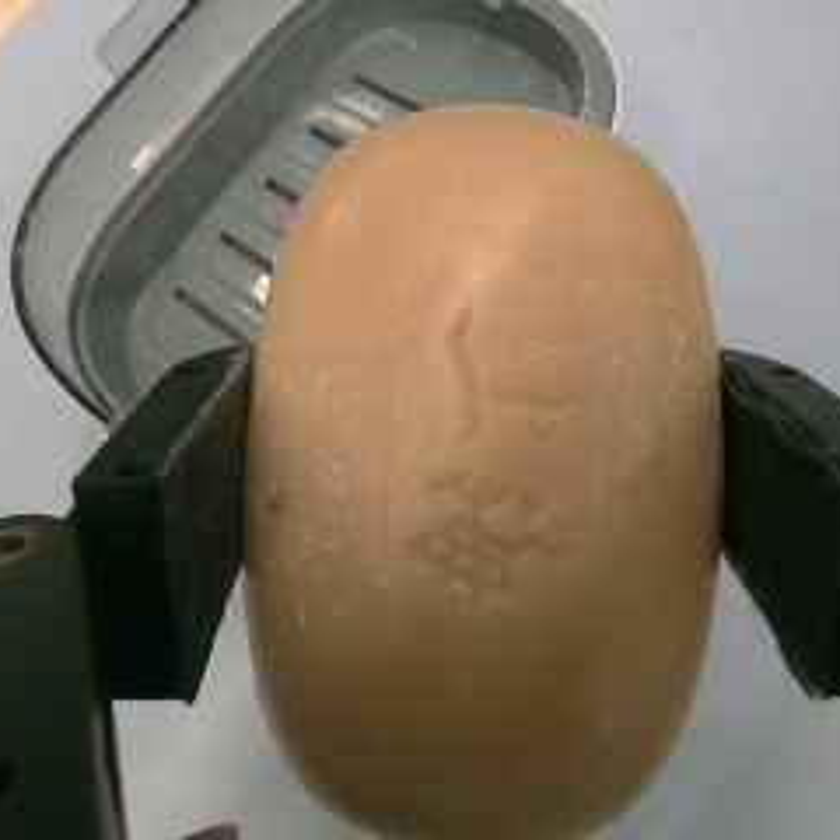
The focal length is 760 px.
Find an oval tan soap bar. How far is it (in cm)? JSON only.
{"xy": [484, 446], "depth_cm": 7.6}
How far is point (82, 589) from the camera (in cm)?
6.6
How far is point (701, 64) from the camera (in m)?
0.21
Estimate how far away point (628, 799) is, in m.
0.08
